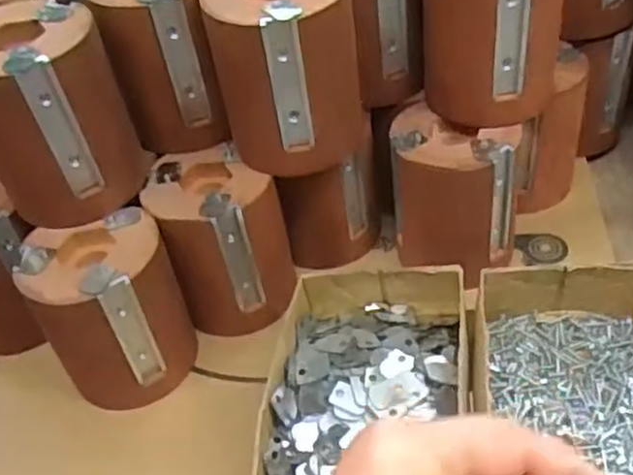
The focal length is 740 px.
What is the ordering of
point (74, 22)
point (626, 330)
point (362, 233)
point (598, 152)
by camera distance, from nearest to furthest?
point (74, 22)
point (626, 330)
point (362, 233)
point (598, 152)

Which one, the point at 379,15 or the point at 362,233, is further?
the point at 362,233

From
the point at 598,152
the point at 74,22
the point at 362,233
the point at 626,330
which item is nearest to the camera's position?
the point at 74,22

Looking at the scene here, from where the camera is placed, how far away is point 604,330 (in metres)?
0.429

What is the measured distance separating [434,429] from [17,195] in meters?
0.303

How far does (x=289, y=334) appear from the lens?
41.0 centimetres

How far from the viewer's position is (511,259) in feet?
1.625

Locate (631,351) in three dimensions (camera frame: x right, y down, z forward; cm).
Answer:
(17.9, 6.5, 41.1)

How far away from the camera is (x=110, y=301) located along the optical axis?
0.394 m

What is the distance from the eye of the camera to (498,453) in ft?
0.694

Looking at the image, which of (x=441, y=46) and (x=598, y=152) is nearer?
(x=441, y=46)

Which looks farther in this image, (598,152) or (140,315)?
(598,152)

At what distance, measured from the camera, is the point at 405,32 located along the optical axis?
1.461 feet

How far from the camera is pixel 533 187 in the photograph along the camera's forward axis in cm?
51.2

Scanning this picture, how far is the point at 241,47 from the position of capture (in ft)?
1.240

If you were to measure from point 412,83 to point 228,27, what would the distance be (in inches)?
5.54

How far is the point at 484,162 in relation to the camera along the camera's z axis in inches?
16.64

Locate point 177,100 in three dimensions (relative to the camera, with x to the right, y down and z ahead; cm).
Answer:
(-8.1, -8.1, 43.7)

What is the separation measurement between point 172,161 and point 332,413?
0.185 metres

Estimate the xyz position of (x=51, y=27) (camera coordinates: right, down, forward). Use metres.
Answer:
(-0.135, -0.107, 0.383)

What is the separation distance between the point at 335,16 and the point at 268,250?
149mm

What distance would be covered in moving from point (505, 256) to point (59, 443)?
30.1 centimetres

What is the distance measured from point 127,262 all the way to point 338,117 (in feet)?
0.469
